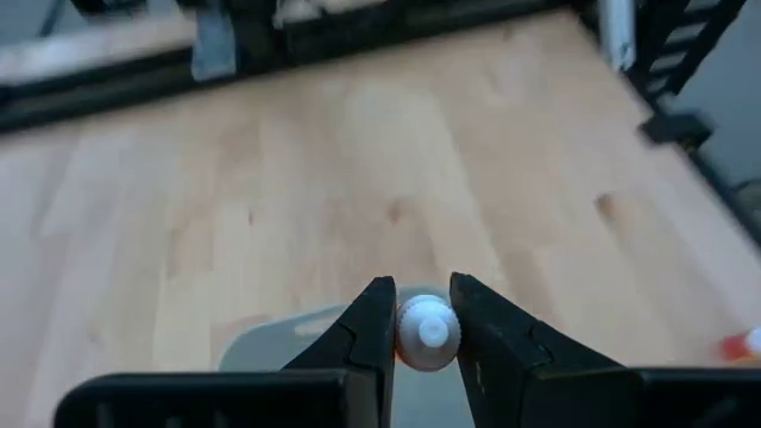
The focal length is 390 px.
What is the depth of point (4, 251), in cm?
38.3
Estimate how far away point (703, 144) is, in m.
0.348
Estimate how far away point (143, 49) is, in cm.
57.5
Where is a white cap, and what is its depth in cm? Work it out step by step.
Pixel: (426, 322)
Opposite edges: (428, 295), (428, 370)
Size in the image = 370 − 295 = 75 px
Real size ≈ 1.7 cm
Distance = focal length × real size / size in the image = 390 × 1.7 / 75 = 8.8 cm
